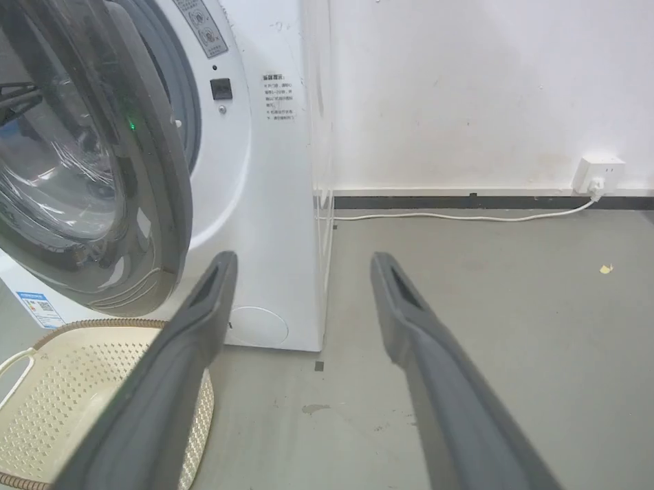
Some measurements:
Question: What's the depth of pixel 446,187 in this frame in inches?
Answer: 39.0 inches.

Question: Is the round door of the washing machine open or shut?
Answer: The washing machine's round door is open.

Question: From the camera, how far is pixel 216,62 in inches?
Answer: 13.6 inches.

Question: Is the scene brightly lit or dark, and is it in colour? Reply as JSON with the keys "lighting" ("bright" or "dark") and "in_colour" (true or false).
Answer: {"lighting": "bright", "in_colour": true}

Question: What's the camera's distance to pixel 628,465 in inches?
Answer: 19.4 inches.

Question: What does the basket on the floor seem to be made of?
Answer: Cream-coloured plastic

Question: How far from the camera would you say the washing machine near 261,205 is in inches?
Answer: 16.9 inches.

